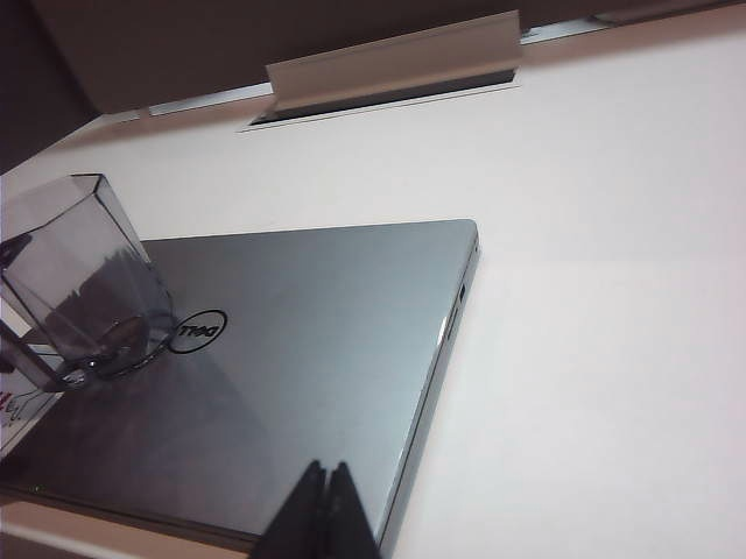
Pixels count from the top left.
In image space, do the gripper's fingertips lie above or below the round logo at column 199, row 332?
Below.
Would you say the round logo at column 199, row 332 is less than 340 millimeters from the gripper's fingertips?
Yes.
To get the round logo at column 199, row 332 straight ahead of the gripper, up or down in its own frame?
Down.
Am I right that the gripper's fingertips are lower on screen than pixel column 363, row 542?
No.
